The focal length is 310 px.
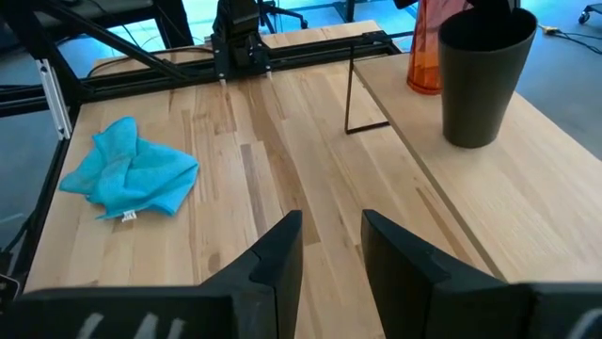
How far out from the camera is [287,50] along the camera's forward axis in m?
0.77

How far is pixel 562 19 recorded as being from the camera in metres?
2.73

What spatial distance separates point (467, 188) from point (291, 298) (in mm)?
305

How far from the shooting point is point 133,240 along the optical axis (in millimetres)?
453

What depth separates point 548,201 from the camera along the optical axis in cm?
31.3

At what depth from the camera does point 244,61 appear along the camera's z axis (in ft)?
2.31

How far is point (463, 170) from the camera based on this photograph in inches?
13.51

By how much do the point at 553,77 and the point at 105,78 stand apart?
8.675ft

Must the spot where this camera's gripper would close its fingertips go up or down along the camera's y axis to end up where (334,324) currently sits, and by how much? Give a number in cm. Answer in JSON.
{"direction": "down", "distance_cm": 17.1}

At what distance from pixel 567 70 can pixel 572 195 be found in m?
2.57

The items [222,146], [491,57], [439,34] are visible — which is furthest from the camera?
[222,146]

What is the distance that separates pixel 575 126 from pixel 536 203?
2.03 meters

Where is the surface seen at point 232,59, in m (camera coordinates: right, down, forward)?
(-0.174, -0.259, 0.711)

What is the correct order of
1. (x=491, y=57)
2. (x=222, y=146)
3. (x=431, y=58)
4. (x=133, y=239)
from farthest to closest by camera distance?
(x=222, y=146) → (x=133, y=239) → (x=431, y=58) → (x=491, y=57)

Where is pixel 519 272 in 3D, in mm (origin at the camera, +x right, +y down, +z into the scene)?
(187, 89, 268)

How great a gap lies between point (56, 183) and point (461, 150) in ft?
2.09

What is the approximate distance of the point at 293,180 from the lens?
1.723 feet

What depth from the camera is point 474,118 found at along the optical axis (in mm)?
328

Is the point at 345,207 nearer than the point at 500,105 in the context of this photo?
No

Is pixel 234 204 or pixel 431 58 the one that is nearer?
pixel 431 58

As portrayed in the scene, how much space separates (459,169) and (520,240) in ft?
0.30

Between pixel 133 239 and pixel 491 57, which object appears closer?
pixel 491 57

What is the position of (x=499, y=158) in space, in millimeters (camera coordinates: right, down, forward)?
(223, -15, 353)

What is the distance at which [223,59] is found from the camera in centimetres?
70.9

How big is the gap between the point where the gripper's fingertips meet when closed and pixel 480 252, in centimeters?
24.2

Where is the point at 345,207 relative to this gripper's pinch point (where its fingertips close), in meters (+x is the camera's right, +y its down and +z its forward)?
(0.050, 0.039, 0.380)

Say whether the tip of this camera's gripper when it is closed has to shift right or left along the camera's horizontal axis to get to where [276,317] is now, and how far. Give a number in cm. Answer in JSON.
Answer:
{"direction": "left", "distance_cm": 1.7}
